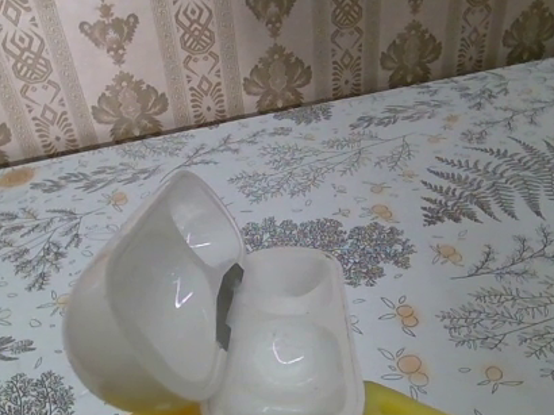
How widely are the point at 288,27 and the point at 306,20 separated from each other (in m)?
0.018

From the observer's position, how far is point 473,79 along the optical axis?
543 mm

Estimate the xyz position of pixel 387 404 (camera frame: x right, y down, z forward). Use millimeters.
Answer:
(16, 29, 76)

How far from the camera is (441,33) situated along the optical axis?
21.14 inches

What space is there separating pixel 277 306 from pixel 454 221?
0.314m

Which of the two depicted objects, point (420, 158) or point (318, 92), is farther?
point (318, 92)

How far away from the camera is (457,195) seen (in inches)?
15.44

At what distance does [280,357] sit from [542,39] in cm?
61.9

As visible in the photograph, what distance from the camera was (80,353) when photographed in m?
0.058

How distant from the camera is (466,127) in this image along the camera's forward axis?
46.8cm

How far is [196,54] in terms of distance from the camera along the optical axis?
1.572 ft

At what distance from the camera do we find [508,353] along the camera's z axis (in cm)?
28.0

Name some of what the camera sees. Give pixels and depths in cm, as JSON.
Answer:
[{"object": "glossy white rounded charging case", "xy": [287, 369], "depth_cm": 6.9}]

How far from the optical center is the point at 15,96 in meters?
0.455

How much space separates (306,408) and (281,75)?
1.559 feet

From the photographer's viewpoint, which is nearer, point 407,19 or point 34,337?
point 34,337

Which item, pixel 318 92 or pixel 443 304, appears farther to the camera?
pixel 318 92

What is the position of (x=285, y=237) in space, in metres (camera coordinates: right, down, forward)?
(0.006, 0.021, 0.367)
